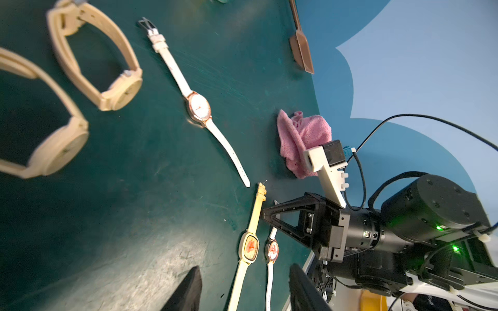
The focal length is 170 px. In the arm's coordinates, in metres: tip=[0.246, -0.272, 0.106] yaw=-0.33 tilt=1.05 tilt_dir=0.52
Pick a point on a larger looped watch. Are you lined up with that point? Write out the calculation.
Larger looped watch: at (71, 13)
Spot straight below the gripper: (165, 247)
Offset right in the image ≈ -0.087 m
Offset up in the image ≈ 0.147 m
Image right, in the arm's axes = (cos(yaw), sin(yaw)) = (cos(-0.33), sin(-0.33)) = (0.946, -0.324)
Image up, in the arm's axes = (-sin(yaw), cos(yaw)) = (0.324, 0.946)
Move = offset right · image right + offset up · image up = -0.087 · (0.946, -0.324) + 0.147 · (0.324, 0.946) = (-0.035, 0.167) m
New position = tip + move = (0.246, -0.272) + (-0.035, 0.167) = (0.211, -0.105) m
Length of the move = √((-0.035)² + 0.167²) = 0.171 m
Lined up (within 0.02 m)? 0.171 ≥ 0.02, so no
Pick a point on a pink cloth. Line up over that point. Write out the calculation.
Pink cloth: at (303, 133)
Spot straight below the gripper: (165, 247)
Offset right in the image ≈ 0.246 m
Offset up in the image ≈ 0.177 m
Image right, in the arm's axes = (cos(yaw), sin(yaw)) = (cos(-0.33), sin(-0.33)) = (0.946, -0.324)
Image up, in the arm's axes = (-sin(yaw), cos(yaw)) = (0.324, 0.946)
Move = offset right · image right + offset up · image up = 0.246 · (0.946, -0.324) + 0.177 · (0.324, 0.946) = (0.290, 0.088) m
New position = tip + move = (0.246, -0.272) + (0.290, 0.088) = (0.536, -0.184) m
Length of the move = √(0.290² + 0.088²) = 0.303 m
Lined up before moving (within 0.02 m)? 0.303 ≥ 0.02, so no
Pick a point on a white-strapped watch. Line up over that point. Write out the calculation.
White-strapped watch: at (198, 105)
Spot straight below the gripper: (165, 247)
Offset right in the image ≈ 0.016 m
Offset up in the image ≈ 0.138 m
Image right, in the arm's axes = (cos(yaw), sin(yaw)) = (cos(-0.33), sin(-0.33)) = (0.946, -0.324)
Image up, in the arm's axes = (-sin(yaw), cos(yaw)) = (0.324, 0.946)
Move = offset right · image right + offset up · image up = 0.016 · (0.946, -0.324) + 0.138 · (0.324, 0.946) = (0.060, 0.125) m
New position = tip + move = (0.246, -0.272) + (0.060, 0.125) = (0.306, -0.147) m
Length of the move = √(0.060² + 0.125²) = 0.139 m
Lined up before moving (within 0.02 m)? 0.139 ≥ 0.02, so no
